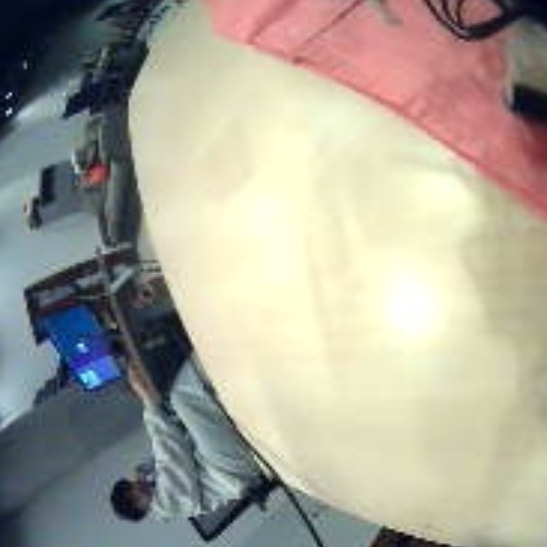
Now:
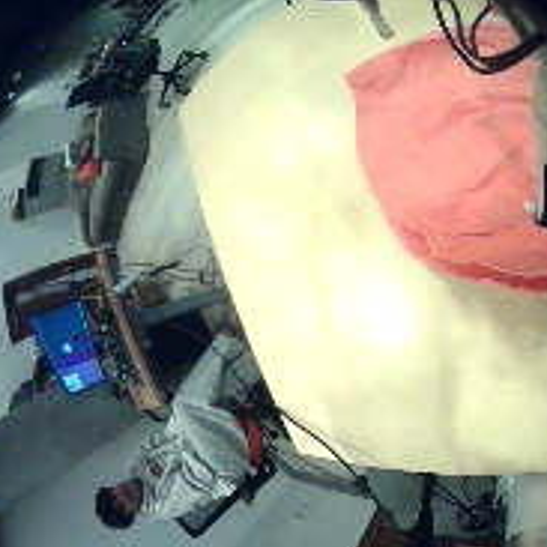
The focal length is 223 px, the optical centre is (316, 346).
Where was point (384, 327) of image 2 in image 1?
[305, 322]
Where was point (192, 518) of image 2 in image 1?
[205, 519]
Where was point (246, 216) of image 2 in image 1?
[163, 192]
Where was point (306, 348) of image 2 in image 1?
[233, 353]
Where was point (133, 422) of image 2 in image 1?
hidden
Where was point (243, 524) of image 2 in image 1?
[256, 520]
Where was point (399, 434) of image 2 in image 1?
[359, 486]
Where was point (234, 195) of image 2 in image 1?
[155, 172]
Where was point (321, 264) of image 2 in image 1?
[219, 231]
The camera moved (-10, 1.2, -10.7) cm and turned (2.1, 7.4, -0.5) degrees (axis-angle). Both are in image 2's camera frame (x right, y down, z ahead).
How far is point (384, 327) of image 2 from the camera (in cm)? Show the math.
Match in image 1: (305, 322)
Lens distortion: small
Corrected for the turn = (305, 322) rotated by (-2.1, -7.4, 0.5) degrees = (276, 330)
Parallax in x = 276 - 384 = -108 px
Pixels from centre = 276 - 316 = -40 px
Depth = (focal length × move right - pixels from centre × move ahead) / parallax = (223 × (-10) - (-40) × (-10.7)) / (-108) = (-2230 - 428) / (-108) = -2658 / (-108) = 24.6 cm
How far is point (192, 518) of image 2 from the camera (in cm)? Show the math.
Match in image 1: (205, 519)
Lens distortion: too large to triangulate
Depth by eye ≈ 112.4 cm
